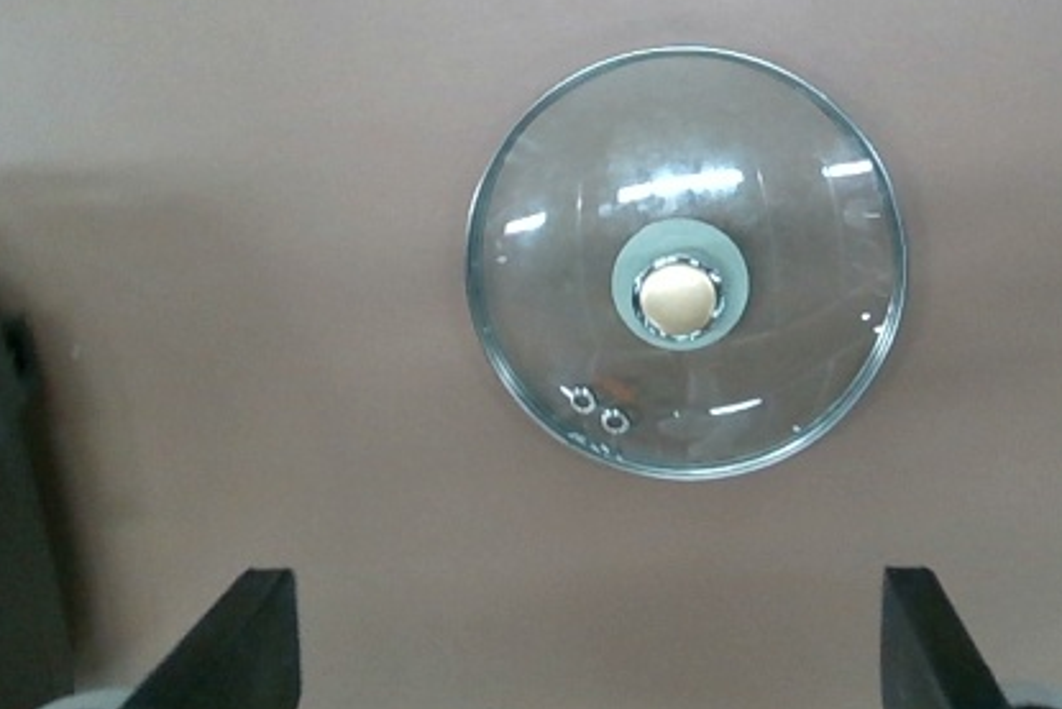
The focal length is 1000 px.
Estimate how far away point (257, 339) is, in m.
0.563
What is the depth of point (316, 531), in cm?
58.0
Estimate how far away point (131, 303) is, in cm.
56.4
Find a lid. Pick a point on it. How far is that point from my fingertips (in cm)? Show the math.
Where the fingertips would meet: pixel (593, 591), depth ≈ 16.4 cm
Lid: pixel (684, 244), depth ≈ 52.4 cm
Forward = object depth − fingertip depth = 52.4 − 16.4 = 36.0 cm
Right of the fingertips ≈ 2.6 cm
Down from the fingertips ≈ -4.7 cm
Distance = √(forward² + right² + down²) = √(36.0² + 2.6² + (-4.7)²) = 36.4 cm
